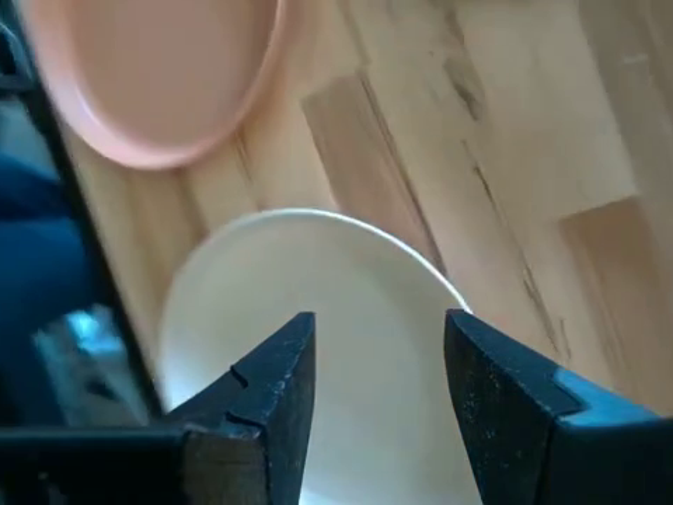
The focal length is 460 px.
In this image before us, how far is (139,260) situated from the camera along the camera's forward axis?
31.2cm

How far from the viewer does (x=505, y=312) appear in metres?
0.220

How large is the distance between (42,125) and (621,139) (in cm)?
36.0

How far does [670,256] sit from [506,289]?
2.65 inches

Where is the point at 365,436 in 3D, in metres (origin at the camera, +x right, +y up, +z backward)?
(0.017, -0.108, -0.265)

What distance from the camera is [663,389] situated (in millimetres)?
198

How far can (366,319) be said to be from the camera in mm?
251

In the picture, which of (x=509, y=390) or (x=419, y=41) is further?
(x=419, y=41)

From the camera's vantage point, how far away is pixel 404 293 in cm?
23.8

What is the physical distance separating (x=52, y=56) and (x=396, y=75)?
23.2cm

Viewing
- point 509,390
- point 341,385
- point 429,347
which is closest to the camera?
point 509,390

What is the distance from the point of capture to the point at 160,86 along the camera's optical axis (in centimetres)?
27.8

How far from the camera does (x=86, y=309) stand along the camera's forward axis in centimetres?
33.6

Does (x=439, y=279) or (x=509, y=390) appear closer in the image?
(x=509, y=390)

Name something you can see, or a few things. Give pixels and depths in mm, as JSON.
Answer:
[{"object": "off-white plate", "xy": [365, 344], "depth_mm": 254}]

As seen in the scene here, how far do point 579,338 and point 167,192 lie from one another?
24.9 cm

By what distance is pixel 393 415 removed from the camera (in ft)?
0.837

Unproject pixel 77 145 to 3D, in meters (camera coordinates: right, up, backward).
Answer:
(-0.181, 0.075, -0.315)
